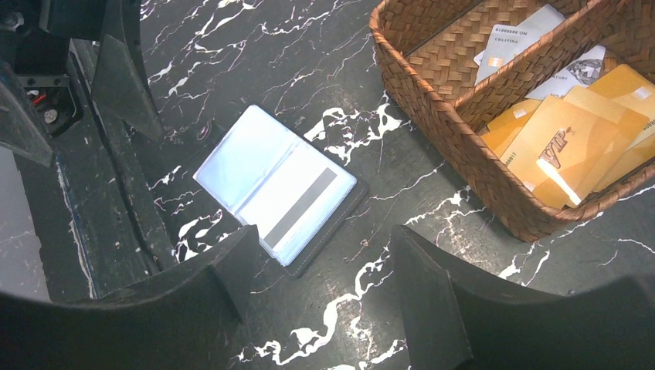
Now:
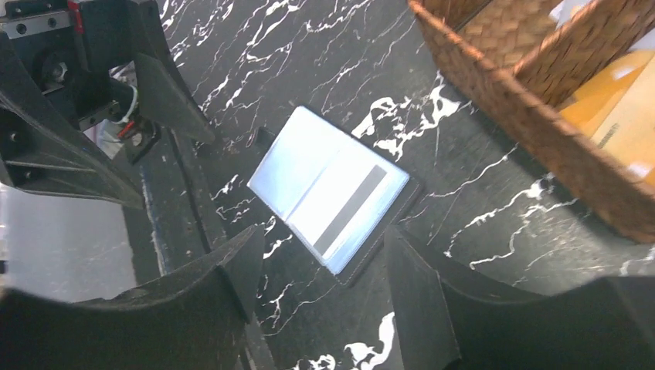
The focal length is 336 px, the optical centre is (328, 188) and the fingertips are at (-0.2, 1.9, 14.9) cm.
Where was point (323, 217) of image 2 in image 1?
[274, 213]
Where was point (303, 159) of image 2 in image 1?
[255, 156]
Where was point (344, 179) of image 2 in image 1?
[296, 178]
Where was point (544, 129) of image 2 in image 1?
[473, 152]
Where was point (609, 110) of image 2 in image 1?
[510, 141]
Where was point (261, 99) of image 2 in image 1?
[210, 91]
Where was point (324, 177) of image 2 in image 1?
[276, 175]
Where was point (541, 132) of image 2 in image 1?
[469, 154]
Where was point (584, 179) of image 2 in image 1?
[493, 192]
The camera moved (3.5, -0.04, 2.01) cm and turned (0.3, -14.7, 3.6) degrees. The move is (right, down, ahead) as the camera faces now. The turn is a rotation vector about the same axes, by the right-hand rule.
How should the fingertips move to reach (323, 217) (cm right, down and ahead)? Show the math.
Same point in image 1: (274, 213)
Lens distortion: small
Corrected for the turn = (274, 213) rotated by (-0.3, 14.7, -3.6) degrees = (362, 215)
Disparity in x = 362 - 323 = 39 px
Pixels from centre = 362 - 328 = 34 px
Depth = (focal length * move right - pixels from centre * move ahead) / disparity = (336 * 3.5 - 34 * 2.01) / 39 = (1176 - 68.34) / 39 = 1107.66 / 39 = 28.4 cm
Right of the camera = (x - centre x) * depth / focal length = (323 - 328) * 28.4 / 336 = -0.4 cm
Down from the camera = (y - centre y) * depth / focal length = (217 - 188) * 28.4 / 336 = 2.5 cm
Offset = (right, down, depth) - fingertips = (-0.4, 2.5, 28.4) - (-0.2, 1.9, 14.9) = (-0.2, 0.6, 13.5) cm
Between the fingers? no
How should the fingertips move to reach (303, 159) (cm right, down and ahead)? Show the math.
Same point in image 1: (255, 156)
Lens distortion: small
Corrected for the turn = (255, 156) rotated by (-0.3, 14.7, -3.6) degrees = (341, 160)
Disparity in x = 341 - 303 = 38 px
Pixels from centre = 341 - 328 = 13 px
Depth = (focal length * move right - pixels from centre * move ahead) / disparity = (336 * 3.5 - 13 * 2.01) / 38 = (1176 - 26.13) / 38 = 1149.87 / 38 = 30.3 cm
Right of the camera = (x - centre x) * depth / focal length = (303 - 328) * 30.3 / 336 = -2.3 cm
Down from the camera = (y - centre y) * depth / focal length = (159 - 188) * 30.3 / 336 = -2.6 cm
Offset = (right, down, depth) - fingertips = (-2.3, -2.6, 30.3) - (-0.2, 1.9, 14.9) = (-2.1, -4.5, 15.4) cm
Between the fingers? no
